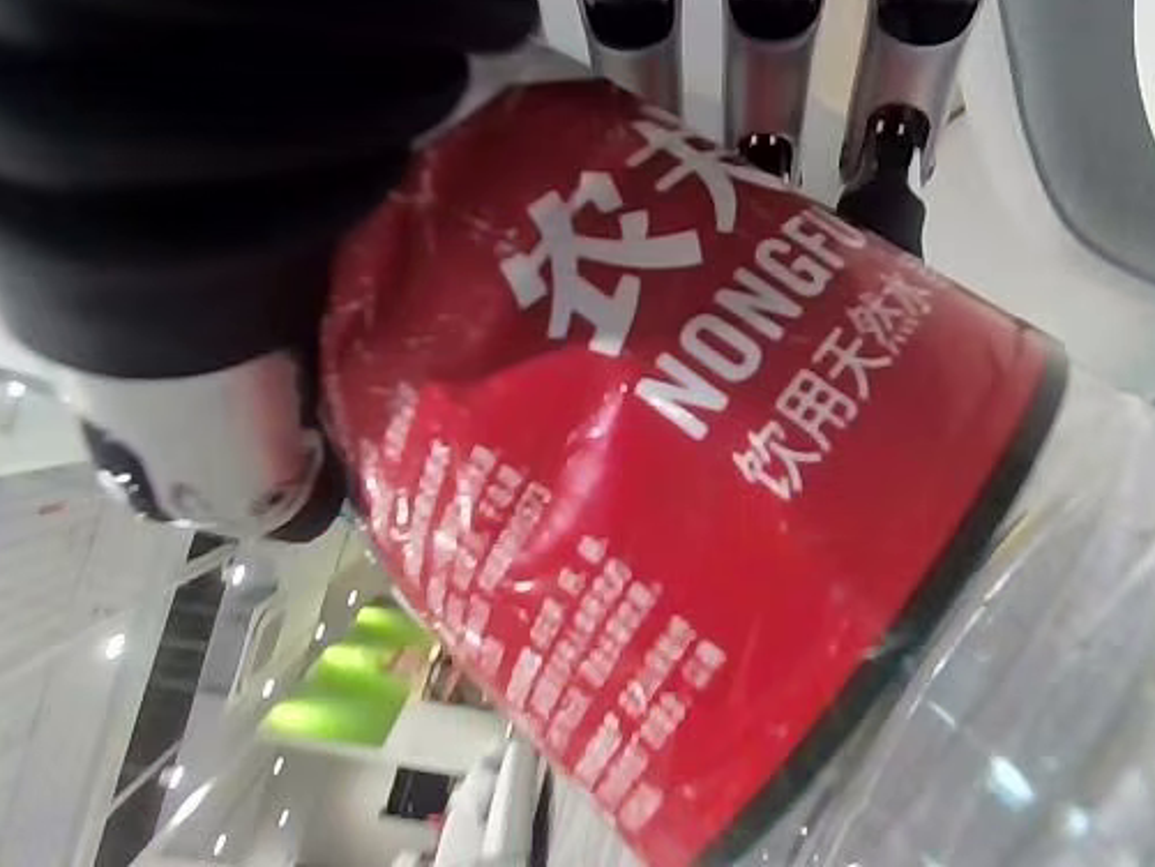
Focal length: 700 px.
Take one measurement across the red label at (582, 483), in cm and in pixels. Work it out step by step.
Real span ≈ 6.7 cm
Edge pixels: (453, 649), (805, 201)
Span in pixels = sqrt((805 - 453)^2 + (649 - 201)^2) = 570 px
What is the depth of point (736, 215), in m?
0.083
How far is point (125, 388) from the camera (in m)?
0.071
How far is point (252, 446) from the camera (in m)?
0.081
